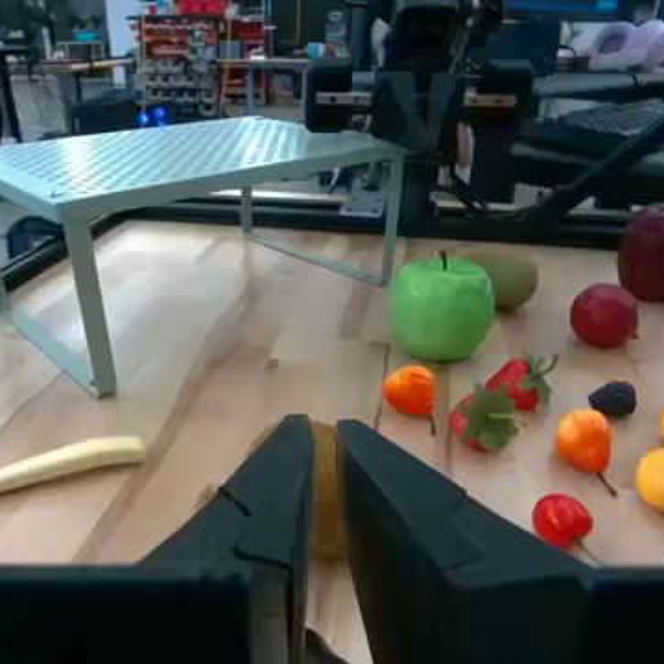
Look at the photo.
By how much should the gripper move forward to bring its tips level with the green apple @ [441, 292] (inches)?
9.3 inches.
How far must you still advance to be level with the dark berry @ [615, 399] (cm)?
17.5 centimeters.
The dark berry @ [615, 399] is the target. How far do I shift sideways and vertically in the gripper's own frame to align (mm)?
Right: 164 millimeters, down: 76 millimeters.
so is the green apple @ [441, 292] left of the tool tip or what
No.
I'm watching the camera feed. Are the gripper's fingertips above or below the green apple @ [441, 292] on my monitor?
Below.
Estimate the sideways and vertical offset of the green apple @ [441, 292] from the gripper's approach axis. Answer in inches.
Right: 3.5 inches, down: 1.5 inches.
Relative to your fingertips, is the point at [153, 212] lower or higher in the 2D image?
Higher.
